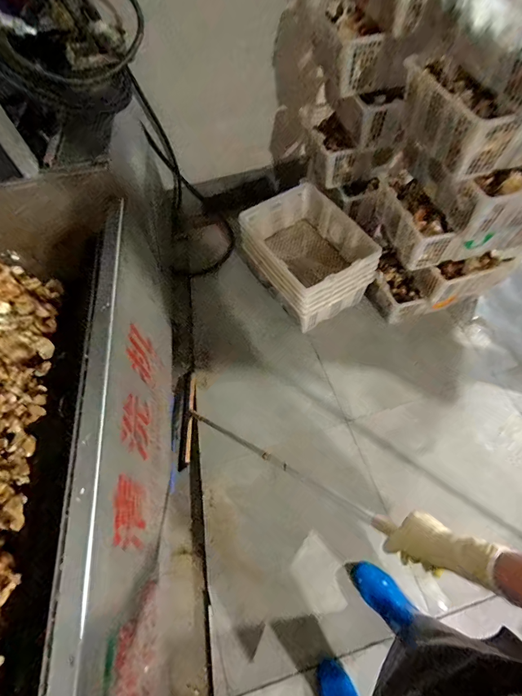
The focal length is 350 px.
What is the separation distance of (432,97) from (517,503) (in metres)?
1.202

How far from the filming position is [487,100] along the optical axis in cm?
89.8

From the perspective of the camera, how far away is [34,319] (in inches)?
44.12

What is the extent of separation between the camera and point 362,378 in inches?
52.82

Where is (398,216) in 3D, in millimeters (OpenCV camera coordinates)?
(449, -427, 1146)

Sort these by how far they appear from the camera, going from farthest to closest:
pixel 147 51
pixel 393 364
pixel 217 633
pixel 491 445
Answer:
pixel 147 51 → pixel 393 364 → pixel 491 445 → pixel 217 633

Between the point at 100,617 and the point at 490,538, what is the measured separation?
1066 millimetres

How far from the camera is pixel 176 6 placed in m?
1.532

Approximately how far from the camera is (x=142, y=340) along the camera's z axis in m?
0.964

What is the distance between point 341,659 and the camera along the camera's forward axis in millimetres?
934

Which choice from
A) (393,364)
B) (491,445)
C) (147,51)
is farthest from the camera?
(147,51)

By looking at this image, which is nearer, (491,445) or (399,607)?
(399,607)

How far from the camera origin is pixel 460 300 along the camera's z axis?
1.419 meters

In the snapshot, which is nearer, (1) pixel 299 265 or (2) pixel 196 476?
(2) pixel 196 476

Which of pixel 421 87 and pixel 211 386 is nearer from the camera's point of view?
pixel 421 87

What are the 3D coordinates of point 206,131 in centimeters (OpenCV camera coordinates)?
(-29.3, -115.6, 187.8)

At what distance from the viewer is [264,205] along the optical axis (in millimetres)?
1522

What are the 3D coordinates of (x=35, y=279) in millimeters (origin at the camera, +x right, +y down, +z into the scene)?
(-759, -230, 1183)

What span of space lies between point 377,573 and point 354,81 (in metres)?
1.480

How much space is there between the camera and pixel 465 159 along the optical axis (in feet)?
2.875

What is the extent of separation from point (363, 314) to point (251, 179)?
100.3 centimetres

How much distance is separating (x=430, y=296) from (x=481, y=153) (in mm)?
568

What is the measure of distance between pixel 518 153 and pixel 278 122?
46.53 inches
